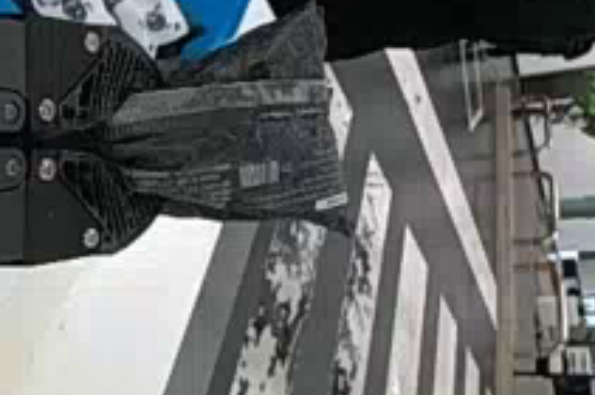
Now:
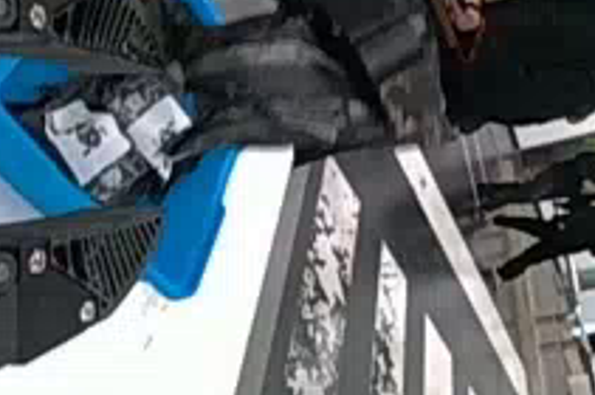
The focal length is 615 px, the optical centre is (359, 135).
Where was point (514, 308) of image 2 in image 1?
[494, 230]
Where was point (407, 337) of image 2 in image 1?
[386, 245]
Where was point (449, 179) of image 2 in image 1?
[445, 98]
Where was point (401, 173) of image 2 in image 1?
[398, 88]
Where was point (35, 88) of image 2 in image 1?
out of view
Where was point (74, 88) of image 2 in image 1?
out of view
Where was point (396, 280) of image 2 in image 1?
[381, 190]
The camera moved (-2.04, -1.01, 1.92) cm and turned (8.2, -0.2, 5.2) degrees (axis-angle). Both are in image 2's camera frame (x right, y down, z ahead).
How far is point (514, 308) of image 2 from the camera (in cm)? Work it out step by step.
Match in image 1: (494, 230)
Lens distortion: small
Corrected for the turn = (494, 230) rotated by (-8.2, 0.2, -5.2) degrees = (513, 309)
Disparity in x = 513 - 514 = -1 px, too small to triangulate
Depth ≈ 705.9 cm
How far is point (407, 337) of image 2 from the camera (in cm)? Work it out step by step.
Match in image 1: (386, 245)
Lens distortion: small
Corrected for the turn = (386, 245) rotated by (-8.2, 0.2, -5.2) degrees = (404, 336)
Disparity in x = 404 - 407 = -3 px, too small to triangulate
Depth ≈ 350.4 cm
